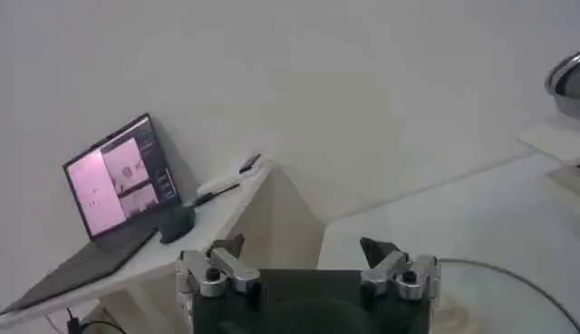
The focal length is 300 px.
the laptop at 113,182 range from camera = 799 millimeters
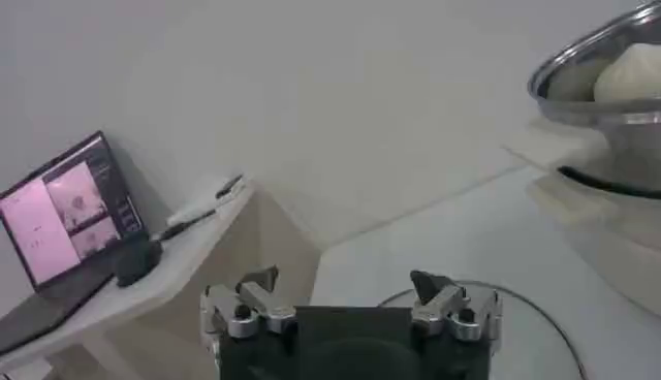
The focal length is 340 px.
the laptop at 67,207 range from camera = 734 millimeters
